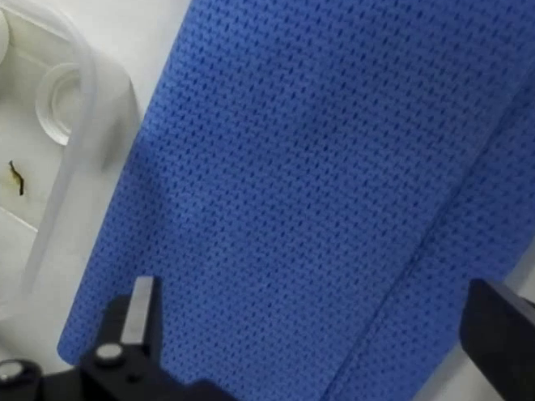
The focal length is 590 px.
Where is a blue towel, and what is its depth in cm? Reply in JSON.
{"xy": [361, 45], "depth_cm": 18.6}
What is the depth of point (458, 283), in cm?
19.8
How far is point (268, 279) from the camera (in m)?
0.224
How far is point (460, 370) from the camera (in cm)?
21.8
